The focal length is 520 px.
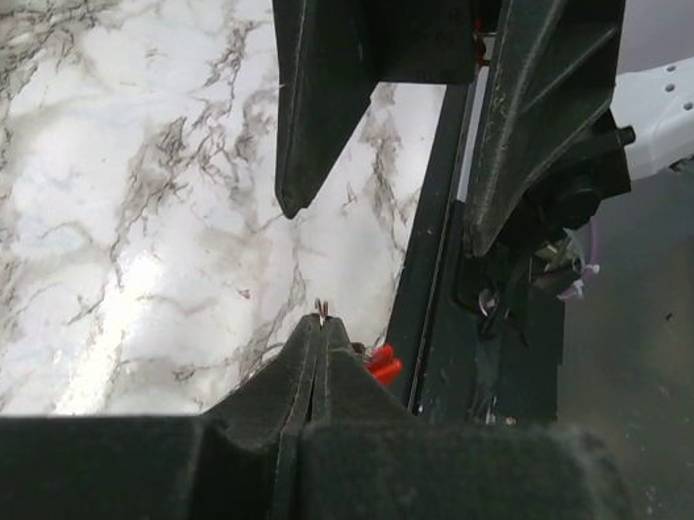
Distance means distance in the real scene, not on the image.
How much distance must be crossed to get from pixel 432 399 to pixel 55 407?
24.6cm

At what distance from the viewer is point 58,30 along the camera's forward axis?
393 mm

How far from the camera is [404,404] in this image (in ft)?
1.236

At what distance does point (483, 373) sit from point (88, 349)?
283mm

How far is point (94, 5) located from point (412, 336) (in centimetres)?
37.2

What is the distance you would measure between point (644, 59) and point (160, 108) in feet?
1.880

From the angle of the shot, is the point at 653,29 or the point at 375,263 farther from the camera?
the point at 653,29

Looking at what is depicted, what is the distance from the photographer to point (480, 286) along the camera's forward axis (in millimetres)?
438

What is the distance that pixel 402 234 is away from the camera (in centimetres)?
44.0

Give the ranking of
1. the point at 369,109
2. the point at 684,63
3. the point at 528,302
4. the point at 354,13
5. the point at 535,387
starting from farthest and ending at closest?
the point at 369,109, the point at 528,302, the point at 535,387, the point at 684,63, the point at 354,13

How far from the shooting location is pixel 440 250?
1.494ft

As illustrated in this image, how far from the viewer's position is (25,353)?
0.287m

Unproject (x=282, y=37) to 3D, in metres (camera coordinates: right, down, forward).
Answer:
(-0.020, -0.068, 0.156)

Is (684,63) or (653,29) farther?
(653,29)

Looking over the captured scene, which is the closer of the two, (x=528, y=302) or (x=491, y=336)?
(x=491, y=336)

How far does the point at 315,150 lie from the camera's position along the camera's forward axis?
0.166m

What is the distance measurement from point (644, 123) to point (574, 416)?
0.235 m

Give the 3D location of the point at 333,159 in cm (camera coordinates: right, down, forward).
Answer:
(-0.5, -3.4, 17.8)

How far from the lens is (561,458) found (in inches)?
1.27

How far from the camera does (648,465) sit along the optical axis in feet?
1.418

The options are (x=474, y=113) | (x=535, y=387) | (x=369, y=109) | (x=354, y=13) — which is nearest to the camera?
(x=354, y=13)

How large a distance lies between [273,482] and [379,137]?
0.455 meters

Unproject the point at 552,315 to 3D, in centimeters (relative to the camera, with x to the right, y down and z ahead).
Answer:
(18.5, 5.0, 46.4)
